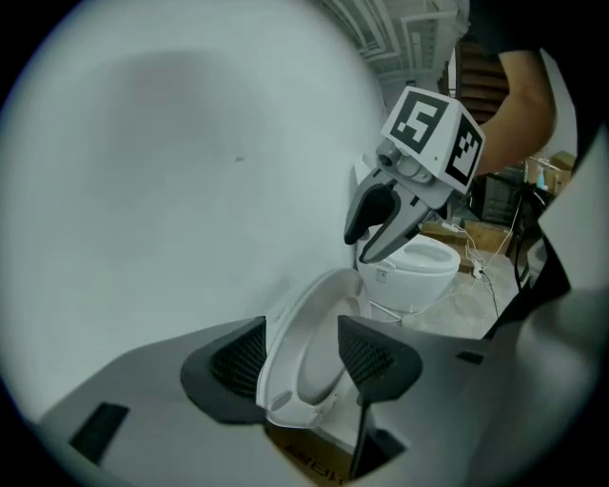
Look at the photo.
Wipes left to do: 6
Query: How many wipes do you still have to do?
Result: 6 wipes
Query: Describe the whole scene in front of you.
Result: A wide, round view shows a pale wall filling the left side and a cluttered room on the right, with boxes and cables. A white oval piece stands near your gripper's jaws, and a white toilet is behind it. Another gripper with a cube of black-and-white square markers reaches in from the right, near a person's arm.
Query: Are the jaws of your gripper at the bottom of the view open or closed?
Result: The jaws are open, with a gap between them.
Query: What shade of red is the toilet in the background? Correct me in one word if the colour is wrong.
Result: White
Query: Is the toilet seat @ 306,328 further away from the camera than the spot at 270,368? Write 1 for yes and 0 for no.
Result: 1
